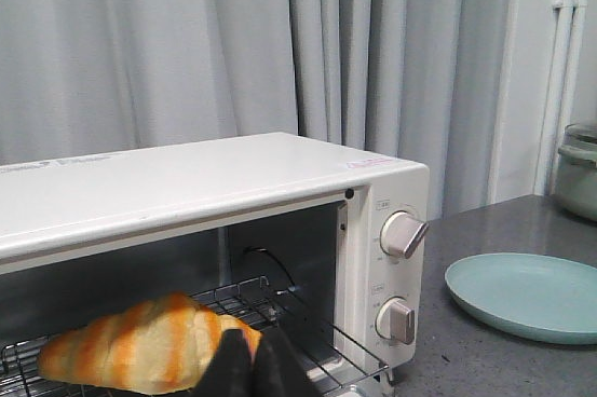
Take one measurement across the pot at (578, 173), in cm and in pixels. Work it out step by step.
Physical size ≈ 14.8 cm
Edge pixels: (574, 124), (574, 214)
Size in pixels = 214 - 124 = 90 px
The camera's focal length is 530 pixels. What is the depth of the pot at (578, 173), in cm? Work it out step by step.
Distance from the camera = focal length · physical size / size in pixels = 530 · 14.8 / 90 = 87.2 cm
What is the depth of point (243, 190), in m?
0.347
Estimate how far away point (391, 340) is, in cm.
43.5
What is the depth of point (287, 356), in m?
0.096
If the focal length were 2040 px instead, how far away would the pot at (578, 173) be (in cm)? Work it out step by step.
Distance from the camera = focal length · physical size / size in pixels = 2040 · 14.8 / 90 = 335.5 cm
